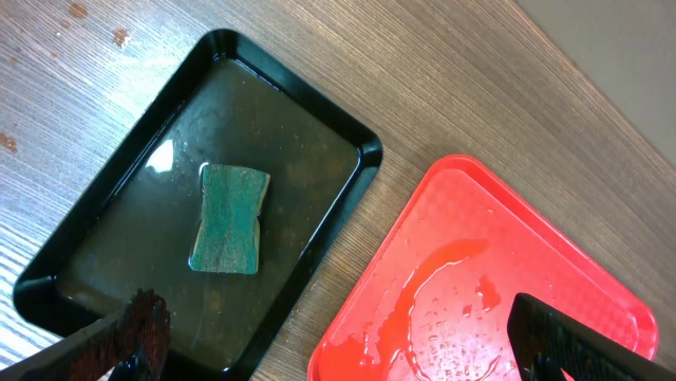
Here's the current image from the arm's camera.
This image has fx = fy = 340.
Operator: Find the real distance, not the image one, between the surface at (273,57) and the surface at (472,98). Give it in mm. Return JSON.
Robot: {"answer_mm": 228}
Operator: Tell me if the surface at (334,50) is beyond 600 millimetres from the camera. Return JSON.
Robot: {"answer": false}
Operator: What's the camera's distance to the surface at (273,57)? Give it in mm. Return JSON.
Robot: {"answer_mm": 316}
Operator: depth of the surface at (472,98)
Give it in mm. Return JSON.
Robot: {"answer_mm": 392}
